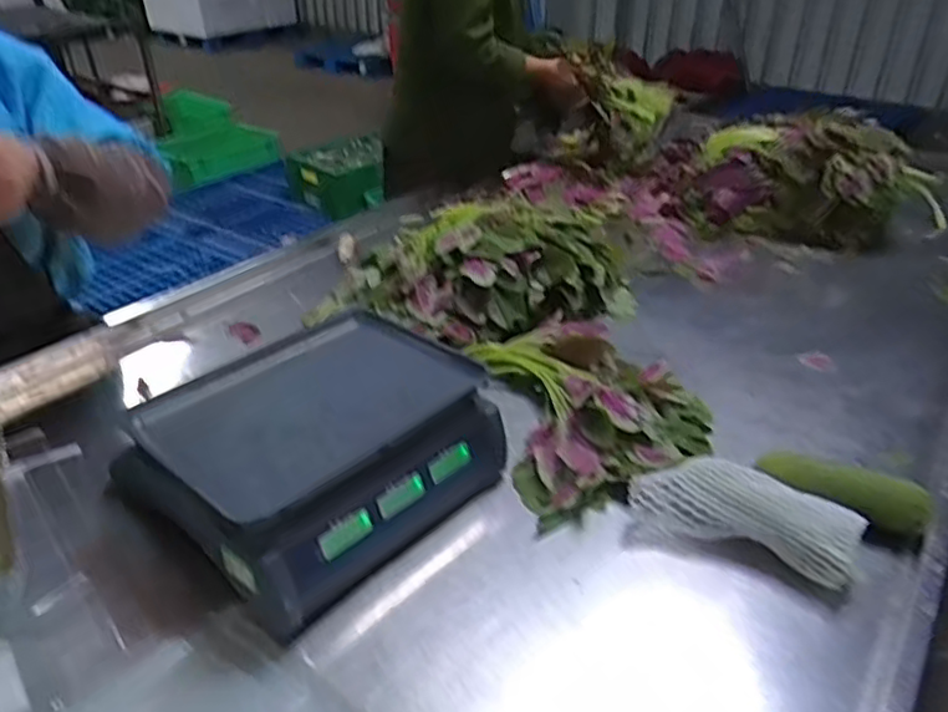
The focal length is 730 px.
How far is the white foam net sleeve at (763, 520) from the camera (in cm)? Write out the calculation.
Endpoints: (633, 478), (857, 553)
Physical size ≈ 24.9 cm
Size in the image = √((857 − 633)² + (553 − 478)²) = 236 px
Distance from the camera = focal length × physical size / size in the image = 730 × 24.9 / 236 = 77.0 cm
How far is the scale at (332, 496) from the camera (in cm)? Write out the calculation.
Endpoints: (202, 552), (461, 354)
Physical size ≈ 36.4 cm
Size in the image = √((461 − 202)² + (552 − 354)²) = 326 px
Distance from the camera = focal length × physical size / size in the image = 730 × 36.4 / 326 = 81.5 cm
